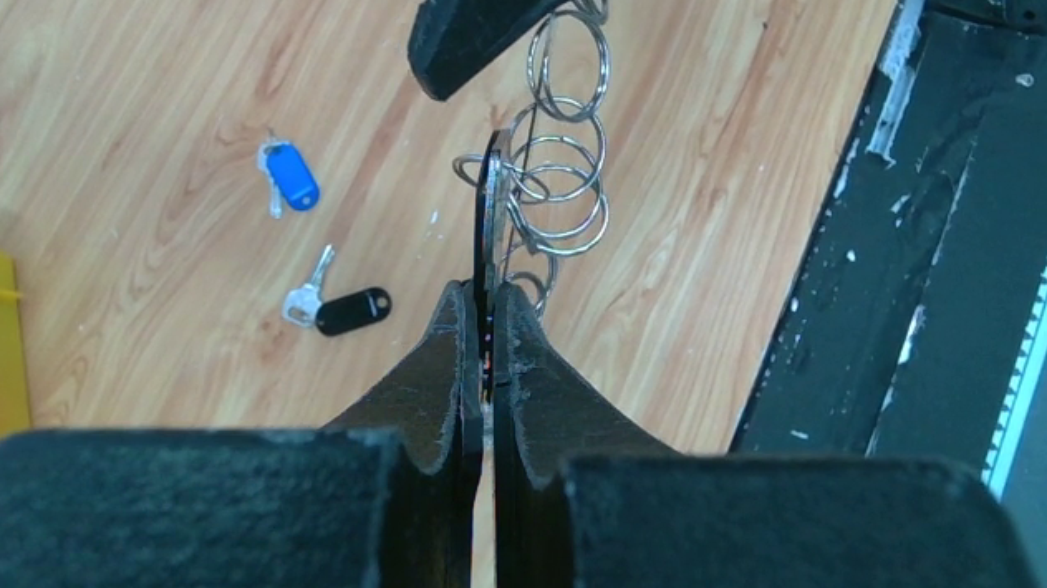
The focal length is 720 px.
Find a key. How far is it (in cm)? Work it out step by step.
Pixel: (302, 300)
Endpoints: (295, 324), (324, 247)
Size in the image = sqrt((324 - 295)^2 + (324 - 247)^2) = 82 px
True size: about 5.1 cm
Depth = focal length * true size / size in the image = 720 * 5.1 / 82 = 44.8 cm
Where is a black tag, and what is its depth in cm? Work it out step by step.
Pixel: (360, 308)
Endpoints: (315, 324), (389, 300)
Size in the image = sqrt((389 - 315)^2 + (324 - 300)^2) = 78 px
True size: about 4.7 cm
Depth = focal length * true size / size in the image = 720 * 4.7 / 78 = 43.4 cm
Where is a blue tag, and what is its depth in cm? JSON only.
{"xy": [292, 176], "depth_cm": 46.4}
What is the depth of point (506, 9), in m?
0.122
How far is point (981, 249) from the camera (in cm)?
39.9
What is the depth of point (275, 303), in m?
0.450
